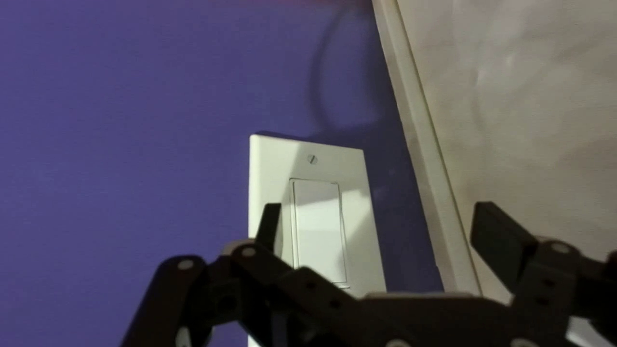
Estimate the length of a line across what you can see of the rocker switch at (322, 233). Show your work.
True size ≈ 3.2 cm
Edge pixels: (291, 237), (344, 232)
Size in the image = √((344 - 291)² + (237 - 232)²) = 53 px
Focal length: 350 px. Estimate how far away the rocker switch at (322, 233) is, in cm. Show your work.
Depth = focal length × true size / size in the image = 350 × 3.2 / 53 = 21.1 cm
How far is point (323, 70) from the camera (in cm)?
26.5
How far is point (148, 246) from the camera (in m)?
0.17
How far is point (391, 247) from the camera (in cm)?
22.2
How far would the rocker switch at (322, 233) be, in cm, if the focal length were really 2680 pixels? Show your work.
Depth = focal length × true size / size in the image = 2680 × 3.2 / 53 = 161.8 cm
